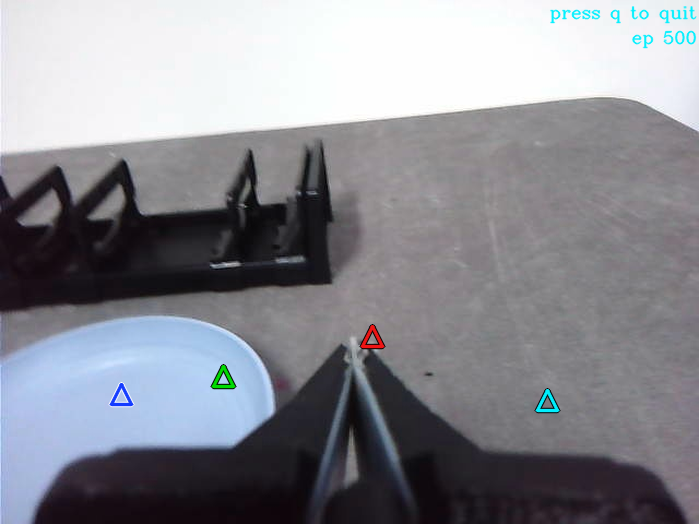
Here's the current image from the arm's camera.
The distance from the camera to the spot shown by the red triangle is 324 mm.
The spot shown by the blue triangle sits 300 mm from the camera.
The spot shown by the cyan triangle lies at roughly 269 mm from the camera.
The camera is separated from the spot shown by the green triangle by 304 mm.
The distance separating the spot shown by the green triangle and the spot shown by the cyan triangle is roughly 189 mm.
